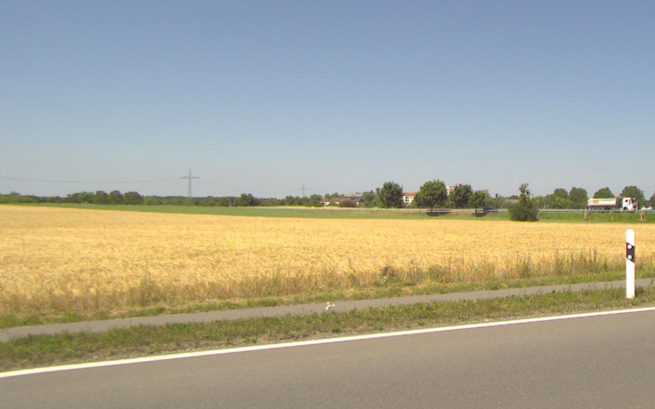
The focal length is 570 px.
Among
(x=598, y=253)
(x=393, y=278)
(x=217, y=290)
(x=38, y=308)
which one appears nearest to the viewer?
(x=38, y=308)

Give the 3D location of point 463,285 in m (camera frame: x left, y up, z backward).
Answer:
(-3.37, -1.92, -13.71)

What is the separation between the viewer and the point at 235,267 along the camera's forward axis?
46.7 feet

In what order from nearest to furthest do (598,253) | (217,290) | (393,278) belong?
1. (217,290)
2. (393,278)
3. (598,253)

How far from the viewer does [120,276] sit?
1351 cm

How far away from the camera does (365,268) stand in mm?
15033

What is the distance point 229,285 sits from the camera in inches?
543

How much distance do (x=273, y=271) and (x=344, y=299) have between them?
2.40 metres

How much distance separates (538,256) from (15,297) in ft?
43.0

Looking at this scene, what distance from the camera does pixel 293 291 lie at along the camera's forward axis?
42.7ft

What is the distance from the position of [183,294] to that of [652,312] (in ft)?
32.3

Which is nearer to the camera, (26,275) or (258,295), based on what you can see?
(258,295)

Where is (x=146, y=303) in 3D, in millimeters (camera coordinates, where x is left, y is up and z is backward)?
(3616, -1935, -12250)

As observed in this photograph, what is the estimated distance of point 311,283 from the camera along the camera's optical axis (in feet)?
46.4

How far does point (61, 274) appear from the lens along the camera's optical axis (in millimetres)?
13750

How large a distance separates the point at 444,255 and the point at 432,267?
2.49 feet

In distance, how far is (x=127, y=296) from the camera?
515 inches

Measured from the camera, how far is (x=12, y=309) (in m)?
11.7

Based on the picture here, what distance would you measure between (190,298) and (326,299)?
119 inches

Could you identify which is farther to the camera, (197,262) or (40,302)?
(197,262)

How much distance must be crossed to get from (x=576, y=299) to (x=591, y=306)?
20.8 inches

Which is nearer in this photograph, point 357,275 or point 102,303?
point 102,303

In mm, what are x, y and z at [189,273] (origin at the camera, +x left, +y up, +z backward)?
(3123, -1532, -13705)
